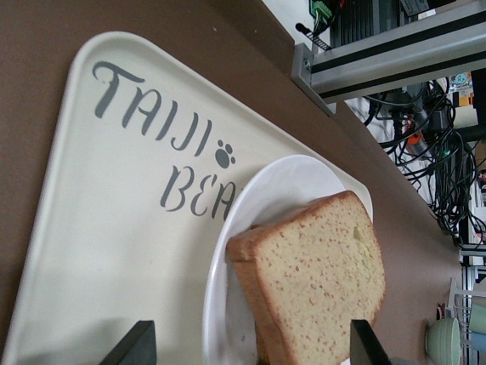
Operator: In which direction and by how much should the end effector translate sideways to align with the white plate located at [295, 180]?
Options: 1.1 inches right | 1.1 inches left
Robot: 1.1 inches right
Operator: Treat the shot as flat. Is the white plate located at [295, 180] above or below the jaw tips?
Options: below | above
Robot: above
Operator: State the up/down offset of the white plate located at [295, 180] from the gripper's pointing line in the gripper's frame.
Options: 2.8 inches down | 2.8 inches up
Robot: 2.8 inches up
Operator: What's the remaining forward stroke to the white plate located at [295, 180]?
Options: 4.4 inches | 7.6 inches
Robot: 4.4 inches
